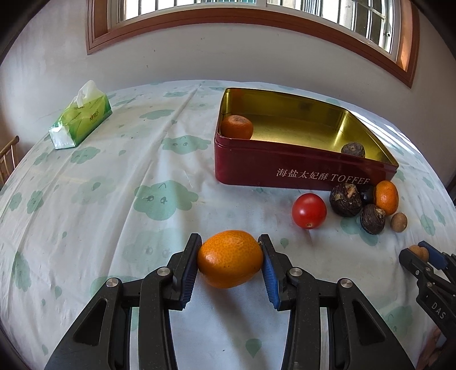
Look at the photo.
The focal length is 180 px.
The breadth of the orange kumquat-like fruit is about 38 millimetres.
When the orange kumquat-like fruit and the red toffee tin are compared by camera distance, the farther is the red toffee tin.
